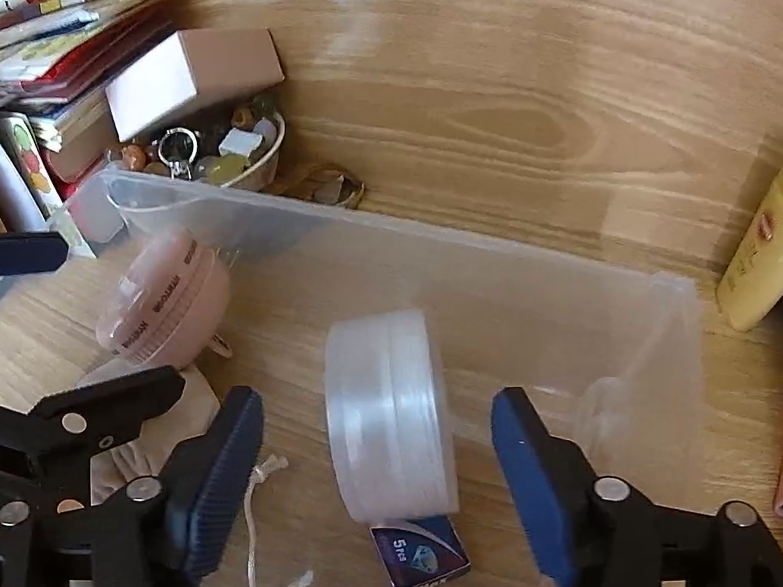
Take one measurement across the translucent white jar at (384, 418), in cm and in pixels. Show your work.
True size ≈ 3.4 cm
Edges: (327, 428), (447, 409)
Size in the image = √((447 − 327)² + (428 − 409)²) = 121 px
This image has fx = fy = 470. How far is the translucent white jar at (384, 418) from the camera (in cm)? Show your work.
Distance = focal length × true size ÷ size in the image = 470 × 3.4 ÷ 121 = 13.2 cm
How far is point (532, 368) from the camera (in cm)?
18.1
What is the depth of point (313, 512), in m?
0.164
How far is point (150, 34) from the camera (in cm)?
23.0
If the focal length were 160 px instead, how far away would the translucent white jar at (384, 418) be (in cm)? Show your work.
Distance = focal length × true size ÷ size in the image = 160 × 3.4 ÷ 121 = 4.5 cm
